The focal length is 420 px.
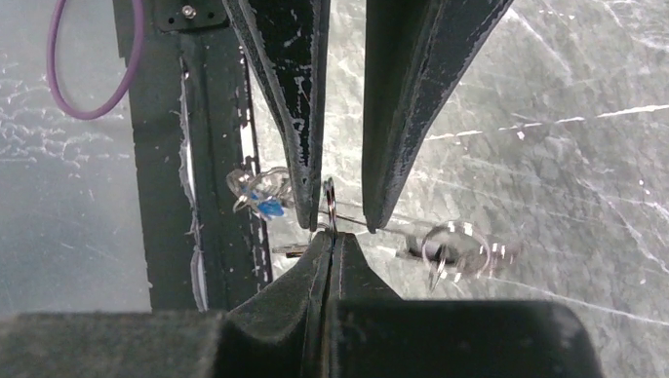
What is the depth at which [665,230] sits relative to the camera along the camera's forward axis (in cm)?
38.2

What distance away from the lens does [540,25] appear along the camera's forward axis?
0.402 meters

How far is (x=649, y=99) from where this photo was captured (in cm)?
39.0

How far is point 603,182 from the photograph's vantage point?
1.277 ft

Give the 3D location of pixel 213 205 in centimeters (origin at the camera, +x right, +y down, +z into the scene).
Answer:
(-11.7, 1.6, 41.6)

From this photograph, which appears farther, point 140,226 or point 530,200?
point 140,226

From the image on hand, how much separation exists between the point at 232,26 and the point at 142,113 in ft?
0.406

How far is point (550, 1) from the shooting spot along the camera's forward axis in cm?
40.3

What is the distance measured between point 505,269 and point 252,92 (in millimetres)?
299

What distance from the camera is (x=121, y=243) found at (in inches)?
16.55

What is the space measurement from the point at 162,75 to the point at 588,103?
0.418m

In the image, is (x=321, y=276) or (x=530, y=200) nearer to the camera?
(x=321, y=276)

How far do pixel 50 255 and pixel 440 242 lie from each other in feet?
1.252

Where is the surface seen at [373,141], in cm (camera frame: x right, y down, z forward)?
(1.2, -1.4, 12.5)

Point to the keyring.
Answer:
(330, 200)

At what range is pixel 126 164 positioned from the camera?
424 mm

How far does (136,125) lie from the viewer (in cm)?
42.5

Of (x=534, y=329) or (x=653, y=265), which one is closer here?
(x=534, y=329)
